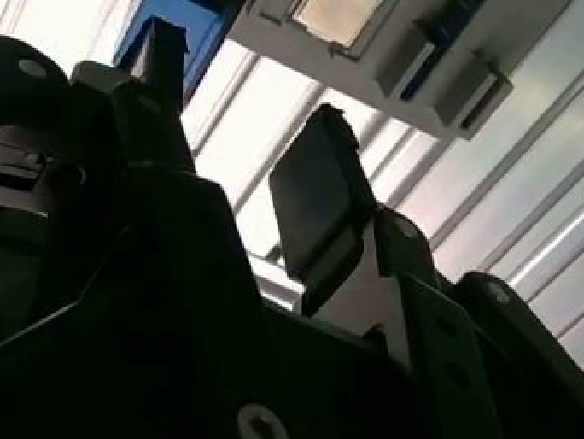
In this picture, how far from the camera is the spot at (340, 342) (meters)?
0.097 m

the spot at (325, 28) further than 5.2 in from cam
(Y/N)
Y

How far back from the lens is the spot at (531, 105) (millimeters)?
381 mm

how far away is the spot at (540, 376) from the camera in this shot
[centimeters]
11.4 cm

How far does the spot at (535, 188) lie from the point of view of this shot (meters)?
0.415 m

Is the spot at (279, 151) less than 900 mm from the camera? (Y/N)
Y

